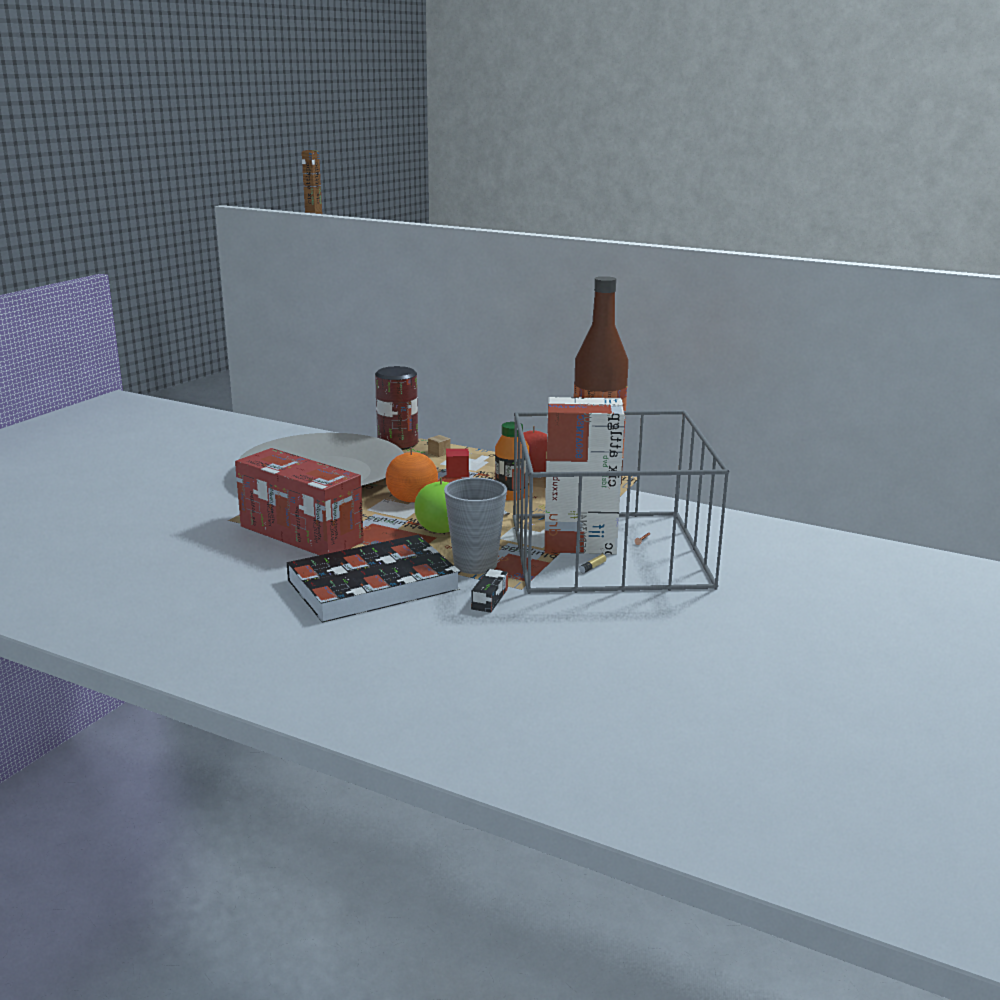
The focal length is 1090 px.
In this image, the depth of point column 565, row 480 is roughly 4.4 feet.
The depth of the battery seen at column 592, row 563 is 4.4 feet.
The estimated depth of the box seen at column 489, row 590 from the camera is 4.0 feet.
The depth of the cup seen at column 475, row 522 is 4.2 feet.
